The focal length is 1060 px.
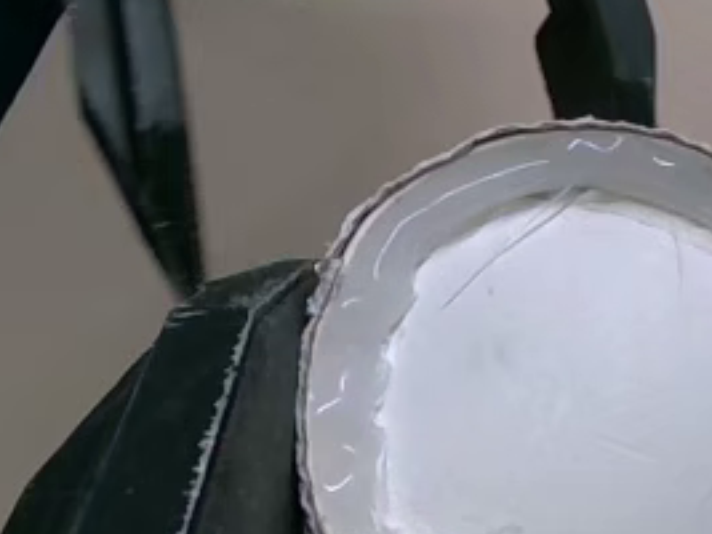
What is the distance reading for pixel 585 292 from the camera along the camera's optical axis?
95 millimetres

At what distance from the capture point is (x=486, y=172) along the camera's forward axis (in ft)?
0.329

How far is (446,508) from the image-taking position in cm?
8.5

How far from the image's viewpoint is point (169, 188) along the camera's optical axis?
6.26 inches

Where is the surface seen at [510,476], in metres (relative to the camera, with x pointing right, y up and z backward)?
(0.013, -0.017, -0.087)

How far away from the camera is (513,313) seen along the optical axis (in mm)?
94

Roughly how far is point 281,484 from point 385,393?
1.2 centimetres

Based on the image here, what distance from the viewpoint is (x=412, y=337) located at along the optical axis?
0.094m

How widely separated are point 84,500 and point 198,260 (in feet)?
0.333

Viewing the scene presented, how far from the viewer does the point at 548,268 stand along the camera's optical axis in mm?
96

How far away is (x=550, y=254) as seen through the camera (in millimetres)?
97

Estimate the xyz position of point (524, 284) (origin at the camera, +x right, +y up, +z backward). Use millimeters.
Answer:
(15, -2, -96)

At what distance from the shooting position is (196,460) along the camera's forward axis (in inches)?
2.71

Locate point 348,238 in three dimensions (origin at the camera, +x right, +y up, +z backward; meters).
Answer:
(-0.001, 0.003, -0.098)

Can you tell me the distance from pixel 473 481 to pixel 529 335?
0.014m
